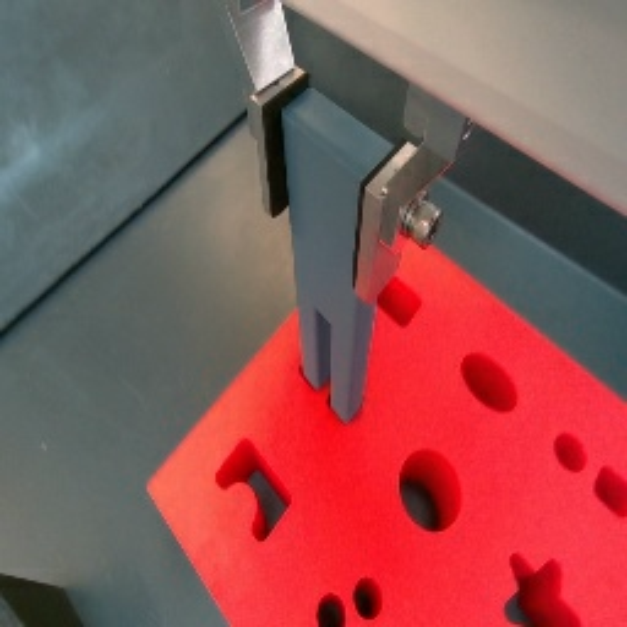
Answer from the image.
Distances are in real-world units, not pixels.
Q: distance between pixel x=373, y=483 and pixel x=361, y=339? 8.7 centimetres
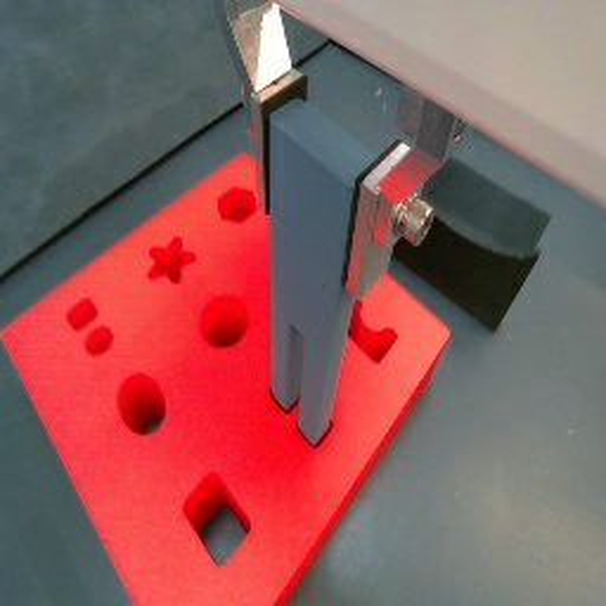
Q: distance between pixel x=93, y=339 and pixel x=249, y=261? 12.1 centimetres
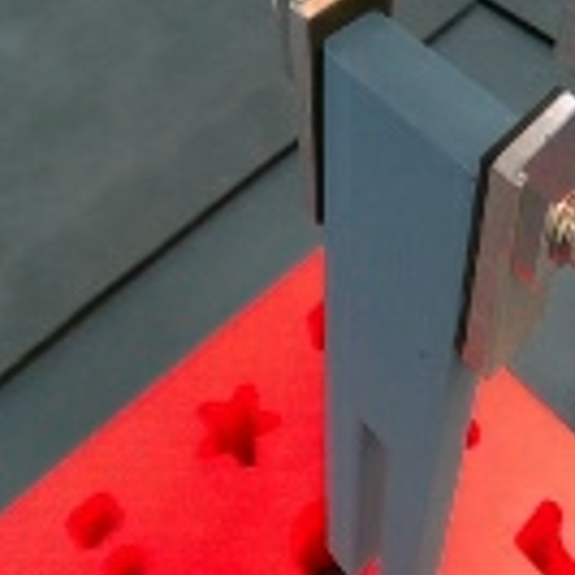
Q: distance between pixel x=538, y=477 and pixel x=326, y=166? 20.0 centimetres
